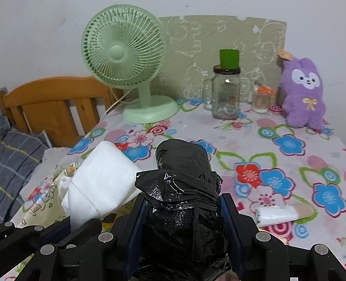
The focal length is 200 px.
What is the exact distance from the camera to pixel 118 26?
1.239 ft

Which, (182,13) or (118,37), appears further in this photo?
(182,13)

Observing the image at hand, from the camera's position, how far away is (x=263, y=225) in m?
0.245

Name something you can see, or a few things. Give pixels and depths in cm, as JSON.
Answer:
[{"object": "small white packet", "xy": [276, 214], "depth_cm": 24.6}, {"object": "small bottle", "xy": [261, 99], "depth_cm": 52.5}, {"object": "floral table", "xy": [298, 160], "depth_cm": 36.1}, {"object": "purple plush rabbit", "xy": [304, 95], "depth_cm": 44.0}, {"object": "green desk fan", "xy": [127, 62], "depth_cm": 42.2}]

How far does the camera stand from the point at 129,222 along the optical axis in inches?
3.35

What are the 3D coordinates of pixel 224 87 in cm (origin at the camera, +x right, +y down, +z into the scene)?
(12.7, -13.4, 47.7)

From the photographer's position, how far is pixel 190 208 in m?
0.090

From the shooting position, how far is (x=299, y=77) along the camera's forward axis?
45.3 cm

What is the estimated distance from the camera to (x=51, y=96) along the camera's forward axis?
78.1 centimetres

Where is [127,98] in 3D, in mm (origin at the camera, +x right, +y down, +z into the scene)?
(-174, -161, 736)

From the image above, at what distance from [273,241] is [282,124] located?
50.0 cm

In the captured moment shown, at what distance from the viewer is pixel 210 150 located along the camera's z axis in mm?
419

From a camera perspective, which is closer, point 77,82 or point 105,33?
point 105,33

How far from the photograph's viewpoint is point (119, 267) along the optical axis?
0.061 metres

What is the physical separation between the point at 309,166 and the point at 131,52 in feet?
1.491

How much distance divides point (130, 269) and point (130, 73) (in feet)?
1.441

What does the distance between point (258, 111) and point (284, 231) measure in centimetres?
39.6

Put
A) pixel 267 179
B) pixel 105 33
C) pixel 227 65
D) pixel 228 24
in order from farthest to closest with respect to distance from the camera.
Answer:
pixel 228 24 → pixel 227 65 → pixel 105 33 → pixel 267 179
